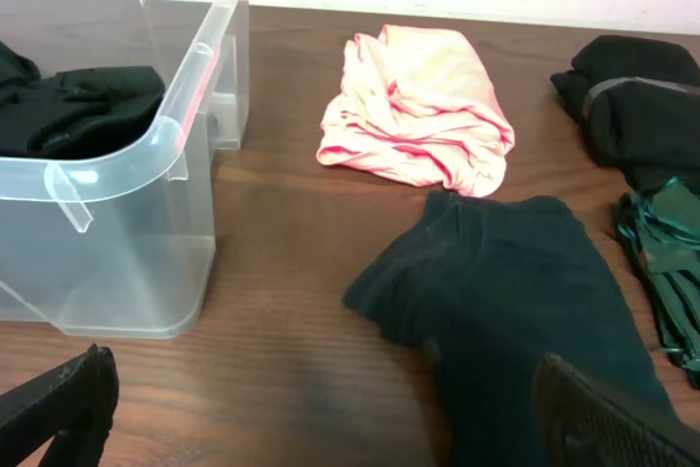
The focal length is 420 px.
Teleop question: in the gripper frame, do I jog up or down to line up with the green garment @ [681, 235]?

down

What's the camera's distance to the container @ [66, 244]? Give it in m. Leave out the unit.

0.158

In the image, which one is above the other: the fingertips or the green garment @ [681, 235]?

the green garment @ [681, 235]

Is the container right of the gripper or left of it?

left

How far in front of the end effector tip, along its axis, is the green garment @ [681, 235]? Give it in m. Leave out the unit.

0.158

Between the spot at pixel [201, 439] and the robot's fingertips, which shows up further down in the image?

the spot at pixel [201, 439]

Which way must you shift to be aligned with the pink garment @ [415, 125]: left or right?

right

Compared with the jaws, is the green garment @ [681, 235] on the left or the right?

right

